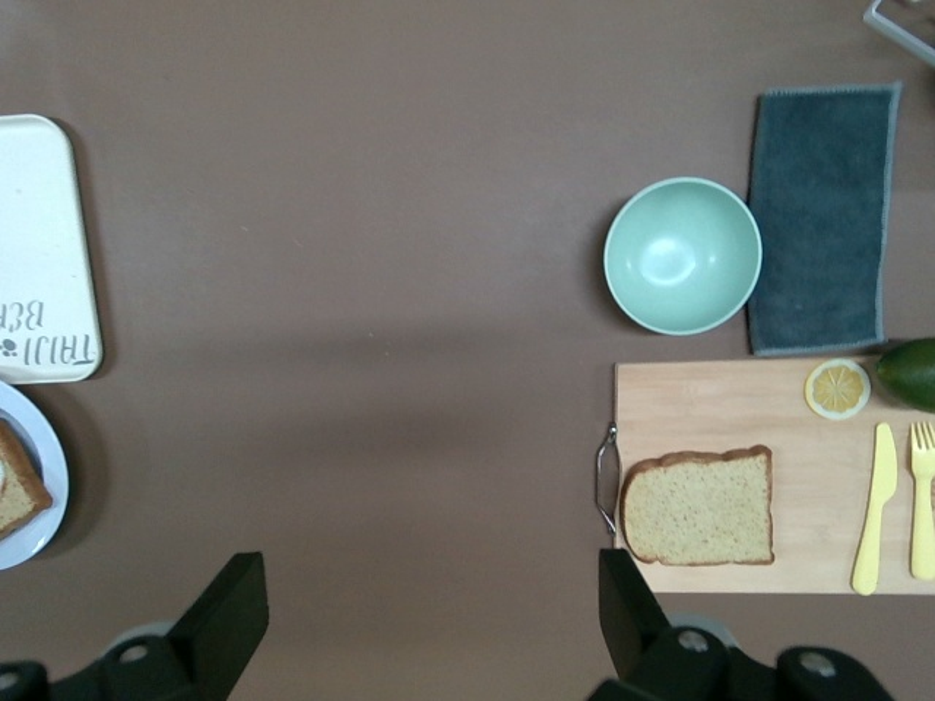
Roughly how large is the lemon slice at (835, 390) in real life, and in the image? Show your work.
Real span: about 5.7 cm
Endpoints: (815, 412), (859, 367)
Apparent span = sqrt((859 - 815)^2 + (412 - 367)^2) = 63 px
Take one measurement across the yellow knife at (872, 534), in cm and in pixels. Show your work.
Real span: about 17.0 cm
Endpoints: (863, 595), (890, 429)
Apparent span = sqrt((890 - 863)^2 + (595 - 429)^2) = 168 px
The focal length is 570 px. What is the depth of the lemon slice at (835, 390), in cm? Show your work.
Distance = focal length * real span / apparent span = 570 * 5.7 / 63 = 51.6 cm
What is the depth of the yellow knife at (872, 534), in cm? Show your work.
Distance = focal length * real span / apparent span = 570 * 17.0 / 168 = 57.7 cm
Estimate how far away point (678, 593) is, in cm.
57.7
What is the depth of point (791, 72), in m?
0.50
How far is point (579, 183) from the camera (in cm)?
52.8
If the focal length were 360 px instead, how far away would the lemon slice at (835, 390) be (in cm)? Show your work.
Distance = focal length * real span / apparent span = 360 * 5.7 / 63 = 32.6 cm
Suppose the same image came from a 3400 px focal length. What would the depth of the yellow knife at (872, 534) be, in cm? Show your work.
Distance = focal length * real span / apparent span = 3400 * 17.0 / 168 = 344.0 cm
